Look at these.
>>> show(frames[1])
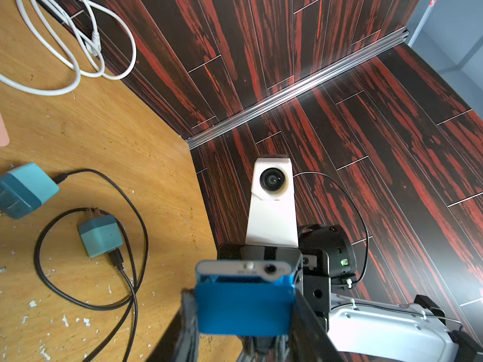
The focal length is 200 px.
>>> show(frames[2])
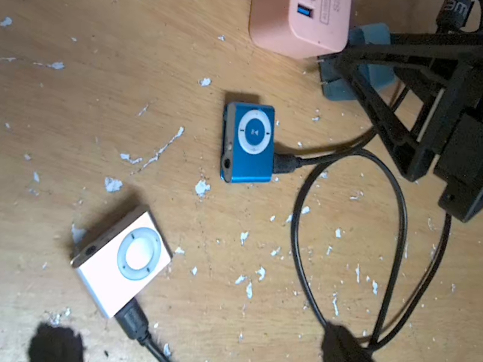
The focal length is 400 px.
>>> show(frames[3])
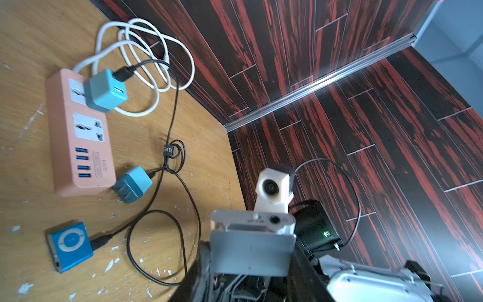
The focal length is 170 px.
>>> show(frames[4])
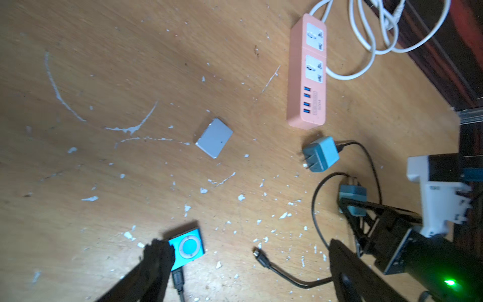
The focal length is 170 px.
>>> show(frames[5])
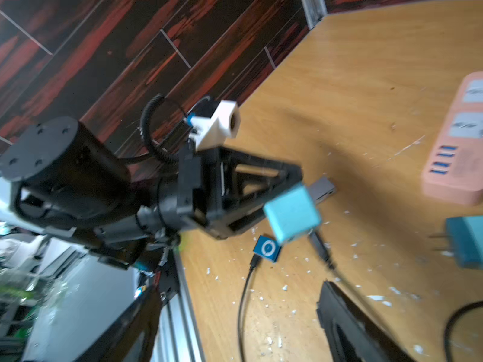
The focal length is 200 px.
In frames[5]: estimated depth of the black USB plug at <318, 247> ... 0.286 m
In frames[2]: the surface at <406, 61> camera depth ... 0.221 m
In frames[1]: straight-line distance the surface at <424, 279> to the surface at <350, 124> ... 0.497 m
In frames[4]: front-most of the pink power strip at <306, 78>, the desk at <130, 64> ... the desk
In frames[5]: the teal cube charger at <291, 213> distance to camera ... 0.148 m
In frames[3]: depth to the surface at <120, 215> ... 0.255 m
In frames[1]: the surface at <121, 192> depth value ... 0.369 m
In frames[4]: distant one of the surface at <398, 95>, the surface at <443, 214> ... the surface at <398, 95>
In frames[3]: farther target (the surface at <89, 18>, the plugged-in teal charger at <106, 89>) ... the surface at <89, 18>
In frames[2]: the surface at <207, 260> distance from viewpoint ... 0.228 m
